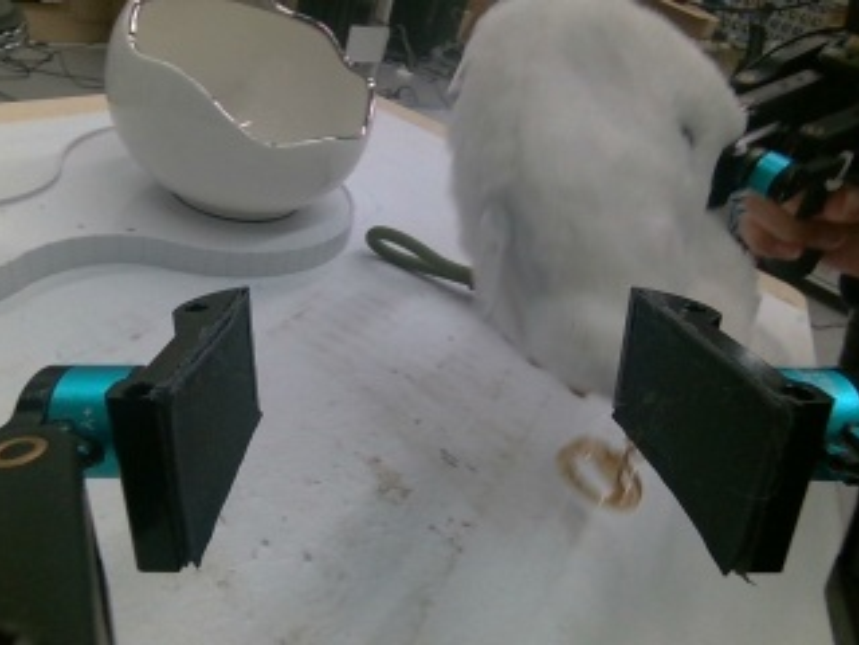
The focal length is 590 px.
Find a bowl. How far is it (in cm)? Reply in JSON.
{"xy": [237, 95], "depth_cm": 35.1}
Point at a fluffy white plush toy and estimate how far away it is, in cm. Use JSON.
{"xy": [597, 116], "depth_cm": 19.6}
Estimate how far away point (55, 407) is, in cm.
7.7
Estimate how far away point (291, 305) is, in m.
0.293
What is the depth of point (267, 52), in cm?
33.9
